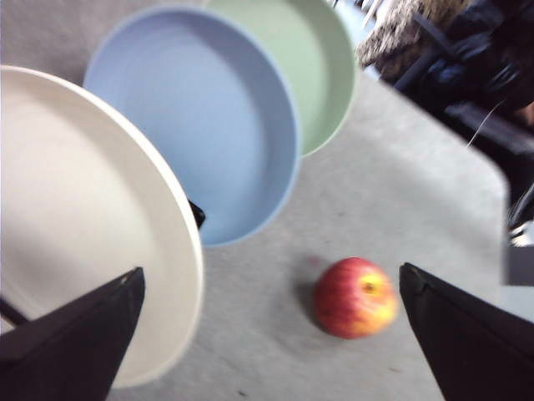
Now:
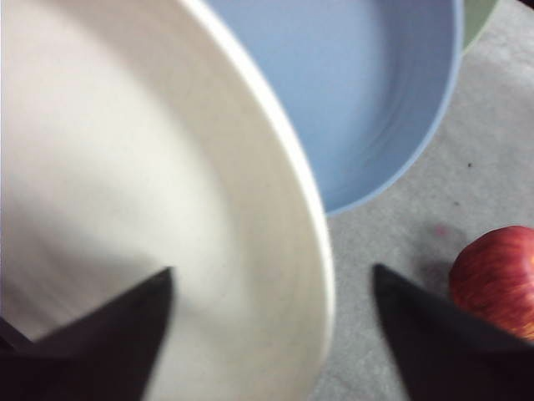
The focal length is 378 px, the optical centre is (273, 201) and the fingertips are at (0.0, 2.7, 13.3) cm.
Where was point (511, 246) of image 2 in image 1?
[344, 269]
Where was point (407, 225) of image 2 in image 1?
[290, 256]
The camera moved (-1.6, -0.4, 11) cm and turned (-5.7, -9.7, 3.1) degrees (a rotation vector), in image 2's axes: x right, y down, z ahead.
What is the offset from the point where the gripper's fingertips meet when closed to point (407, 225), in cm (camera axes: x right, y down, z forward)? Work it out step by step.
Same point in image 1: (290, 256)
Lens distortion: small
Corrected for the turn = (290, 256) rotated by (5.7, 9.7, -3.1) degrees = (357, 216)
Disparity in x = 357 − 407 = -50 px
Pixels from centre = 357 − 273 = 84 px
Depth = (focal length × move right − pixels from centre × move ahead) / disparity = (378 × (-1.6) − 84 × 11) / (-50) = (-604.8 − 924) / (-50) = -1528.8 / (-50) = 30.6 cm
Right of the camera = (x − centre x) × depth / focal length = (407 − 273) × 30.6 / 378 = 10.8 cm
Down from the camera = (y − centre y) × depth / focal length = (225 − 201) × 30.6 / 378 = 1.9 cm
Offset = (right, down, depth) − fingertips = (10.8, 1.9, 30.6) − (0.0, 2.7, 13.3) = (10.8, -0.8, 17.3) cm
Between the fingers? no
